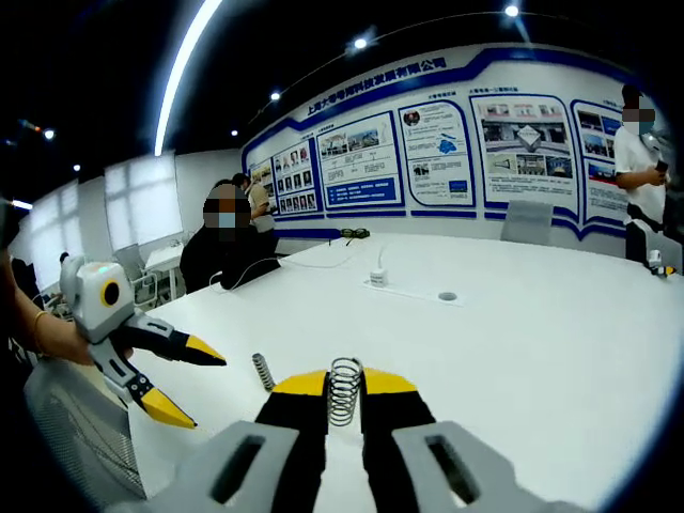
Which one's nearer, point <441, 410> or point <325, 159>?
Point <441, 410>.
How long would a straight line from point <477, 367> to point <265, 351> be? A rough figure will do. Say it as you would aloud.
Thirty-two centimetres.
closest to cam between point <507, 151> and the blue-framed wall posters seen at <442, 139>? It may not be in the frame, in which case answer missing.
Point <507, 151>.
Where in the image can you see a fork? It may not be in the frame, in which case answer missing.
missing
